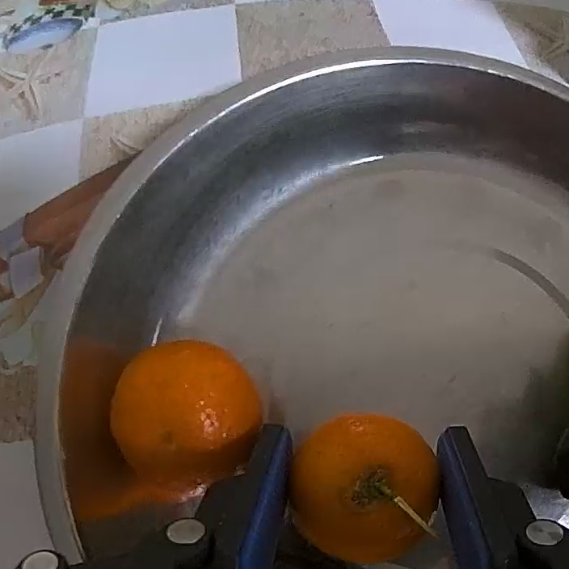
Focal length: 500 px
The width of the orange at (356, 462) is 3.4cm.
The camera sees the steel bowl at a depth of 16.8cm.
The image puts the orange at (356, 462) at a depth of 10.5cm.
